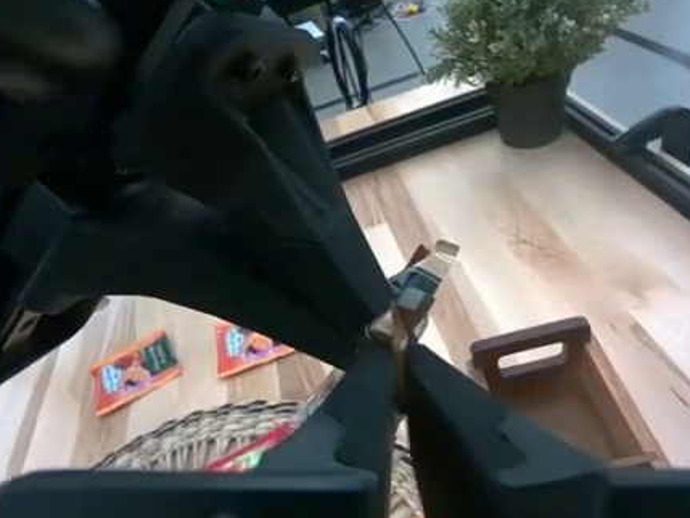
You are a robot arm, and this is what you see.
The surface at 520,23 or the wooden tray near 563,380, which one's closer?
The wooden tray near 563,380
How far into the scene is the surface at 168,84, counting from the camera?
~8.8 cm
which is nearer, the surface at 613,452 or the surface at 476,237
The surface at 613,452
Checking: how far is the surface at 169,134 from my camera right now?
~9.2 cm
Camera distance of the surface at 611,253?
~42.0 cm
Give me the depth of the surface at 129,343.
~49.6 cm
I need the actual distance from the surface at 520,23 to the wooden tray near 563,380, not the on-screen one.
~29.7 cm
